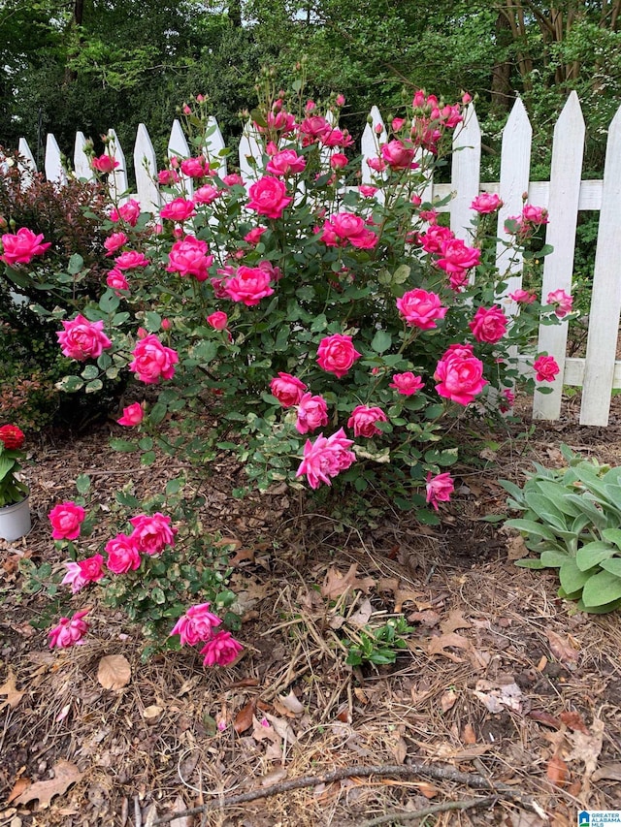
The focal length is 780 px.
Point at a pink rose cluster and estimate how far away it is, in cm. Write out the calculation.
Pixel: (206, 634)
Edges: (182, 615), (234, 659)
Apparent size = √((234 − 182)² + (659 − 615)²) = 68 px
True size ≈ 9.8 cm
Depth = focal length × true size ÷ apparent size = 780 × 9.8 ÷ 68 = 112.4 cm
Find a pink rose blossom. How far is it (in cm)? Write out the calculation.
Pixel: (460, 374)
Edges: (458, 344), (461, 404)
Apparent size = √((461 − 458)² + (404 − 344)²) = 60 px
True size ≈ 9.0 cm
Depth = focal length × true size ÷ apparent size = 780 × 9.0 ÷ 60 = 117.0 cm
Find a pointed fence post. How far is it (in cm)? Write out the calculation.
Pixel: (562, 243)
Edges: (547, 418), (573, 92)
Apparent size = √((573 − 547)² + (418 − 92)²) = 327 px
True size ≈ 84.0 cm
Depth = focal length × true size ÷ apparent size = 780 × 84.0 ÷ 327 = 200.4 cm
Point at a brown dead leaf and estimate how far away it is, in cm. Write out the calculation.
Pixel: (51, 784)
Edges: (16, 803), (77, 767)
Apparent size = √((77 − 16)² + (803 − 767)²) = 71 px
True size ≈ 10.3 cm
Depth = focal length × true size ÷ apparent size = 780 × 10.3 ÷ 71 = 113.2 cm
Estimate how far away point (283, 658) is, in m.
1.294
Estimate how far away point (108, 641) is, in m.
1.356
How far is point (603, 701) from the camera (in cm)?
117.8
